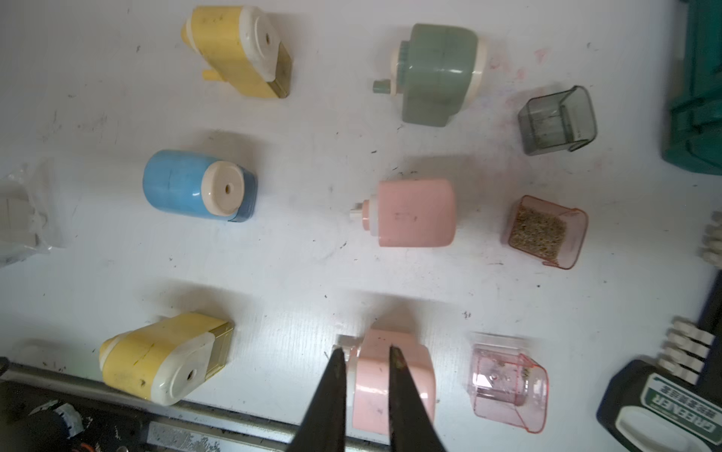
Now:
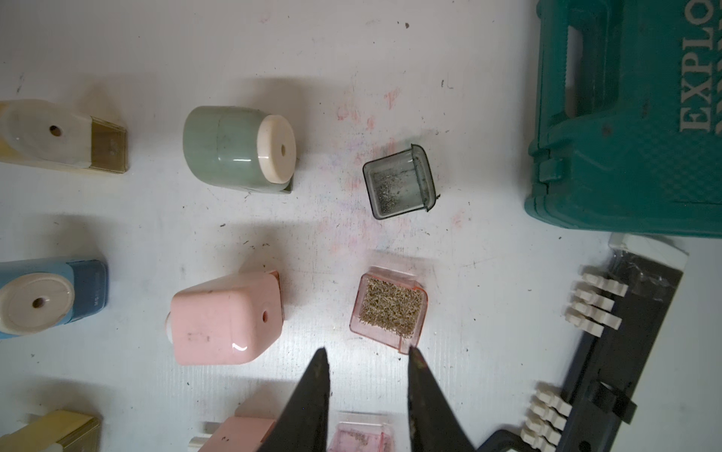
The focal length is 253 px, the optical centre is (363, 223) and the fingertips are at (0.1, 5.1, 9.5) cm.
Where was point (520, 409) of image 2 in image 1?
[656, 341]
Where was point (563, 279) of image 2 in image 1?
[696, 222]
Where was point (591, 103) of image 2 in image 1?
out of view
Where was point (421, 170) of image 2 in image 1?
[566, 116]
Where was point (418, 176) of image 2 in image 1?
[564, 122]
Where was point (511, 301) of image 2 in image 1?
[648, 240]
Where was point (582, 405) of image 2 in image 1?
out of view
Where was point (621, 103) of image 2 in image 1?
out of view
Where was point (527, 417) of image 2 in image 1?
[664, 348]
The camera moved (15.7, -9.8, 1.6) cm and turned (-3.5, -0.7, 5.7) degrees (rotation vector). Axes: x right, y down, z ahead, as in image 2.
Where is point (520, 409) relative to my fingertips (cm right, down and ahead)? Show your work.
Same point in image 1: (656, 341)
Lens distortion: small
Corrected for the turn = (656, 341) rotated by (3.5, 0.7, -5.7) degrees = (666, 295)
Parallax in x = 666 − 520 = 146 px
Pixels from centre = 666 − 363 = 303 px
Depth = (focal length × move right − pixels from centre × move ahead) / parallax = (253 × 15.7 − 303 × 1.6) / 146 = (3972.1 − 484.8) / 146 = 3487.3 / 146 = 23.9 cm
Right of the camera ≈ 14.8 cm
Down from the camera ≈ 16.5 cm
From the fingertips = (right, down, depth) − fingertips = (14.8, 16.5, 23.9) − (0.1, 5.1, 9.5) = (14.7, 11.4, 14.4) cm
Between the fingers? no
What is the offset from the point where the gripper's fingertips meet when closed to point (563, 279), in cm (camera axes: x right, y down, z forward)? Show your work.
Same point in image 1: (696, 222)
Lens distortion: small
Corrected for the turn = (696, 222) rotated by (3.5, 0.7, -5.7) degrees = (704, 172)
Parallax in x = 704 − 563 = 141 px
Pixels from centre = 704 − 363 = 341 px
Depth = (focal length × move right − pixels from centre × move ahead) / parallax = (253 × 15.7 − 341 × 1.6) / 141 = (3972.1 − 545.6) / 141 = 3426.5 / 141 = 24.3 cm
Right of the camera ≈ 19.2 cm
Down from the camera ≈ 5.1 cm
From the fingertips = (right, down, depth) − fingertips = (19.2, 5.1, 24.3) − (0.1, 5.1, 9.5) = (19.1, 0.0, 14.8) cm
Between the fingers? no
